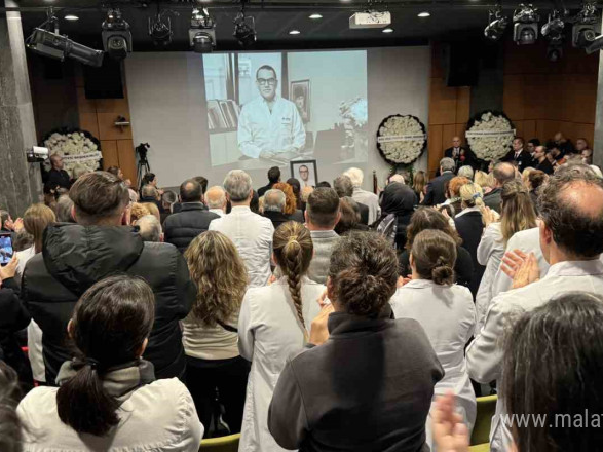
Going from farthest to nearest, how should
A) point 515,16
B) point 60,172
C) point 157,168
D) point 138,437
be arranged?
point 157,168 > point 60,172 > point 515,16 > point 138,437

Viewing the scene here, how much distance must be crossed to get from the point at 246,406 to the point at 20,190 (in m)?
5.66

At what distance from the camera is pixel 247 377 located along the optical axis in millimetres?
3032

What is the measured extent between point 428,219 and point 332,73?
8.49 meters

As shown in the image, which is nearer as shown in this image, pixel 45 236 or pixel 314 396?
pixel 314 396

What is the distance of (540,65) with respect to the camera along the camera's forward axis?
39.2 ft

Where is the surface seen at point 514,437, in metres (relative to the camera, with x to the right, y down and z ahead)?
(0.35, 0.35, 0.93)

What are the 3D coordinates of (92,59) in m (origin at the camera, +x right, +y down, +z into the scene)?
(-2.49, -2.00, 6.91)

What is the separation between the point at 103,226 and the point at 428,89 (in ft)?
35.7

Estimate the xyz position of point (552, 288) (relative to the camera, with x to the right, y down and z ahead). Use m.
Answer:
(0.77, 0.19, 1.71)

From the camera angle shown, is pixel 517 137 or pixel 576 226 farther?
pixel 517 137

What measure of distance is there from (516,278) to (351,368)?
2.35ft

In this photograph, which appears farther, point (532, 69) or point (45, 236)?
point (532, 69)

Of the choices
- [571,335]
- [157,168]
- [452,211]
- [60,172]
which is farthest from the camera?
[157,168]

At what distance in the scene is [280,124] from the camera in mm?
11296

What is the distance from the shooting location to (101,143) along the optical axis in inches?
426

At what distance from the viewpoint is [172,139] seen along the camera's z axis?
11.1m

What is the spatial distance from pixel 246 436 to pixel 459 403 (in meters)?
0.90

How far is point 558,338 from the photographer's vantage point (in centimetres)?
87

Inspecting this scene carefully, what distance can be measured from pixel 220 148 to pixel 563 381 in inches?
423

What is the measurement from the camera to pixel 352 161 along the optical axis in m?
12.1

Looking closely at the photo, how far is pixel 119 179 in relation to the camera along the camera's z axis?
235 centimetres

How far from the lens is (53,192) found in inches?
311
